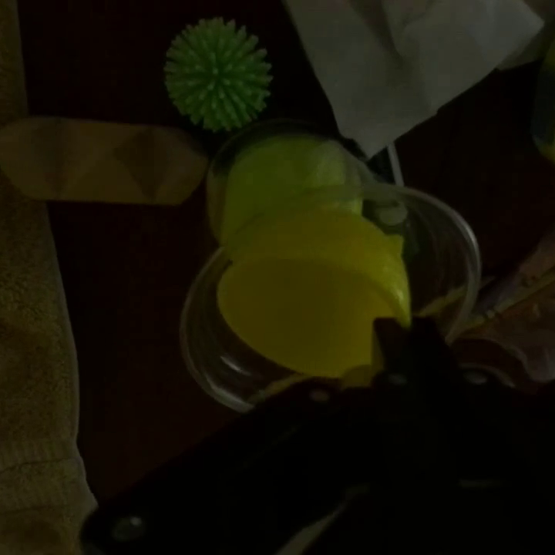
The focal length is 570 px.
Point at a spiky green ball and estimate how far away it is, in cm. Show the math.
Pixel: (217, 75)
Opposite edges: (172, 103), (263, 48)
Apparent span = √((263 − 172)² + (103 − 48)²) = 106 px
True span ≈ 4.0 cm
Distance = focal length × true span ÷ apparent span = 570 × 4.0 ÷ 106 = 21.5 cm
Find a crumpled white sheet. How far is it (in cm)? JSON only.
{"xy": [409, 66], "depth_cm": 21.5}
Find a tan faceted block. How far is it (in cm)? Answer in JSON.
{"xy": [102, 160], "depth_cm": 21.8}
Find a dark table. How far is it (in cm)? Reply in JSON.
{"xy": [133, 331], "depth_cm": 29.5}
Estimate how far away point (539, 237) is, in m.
0.328
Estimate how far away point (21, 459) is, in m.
0.331
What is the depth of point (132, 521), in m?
0.086
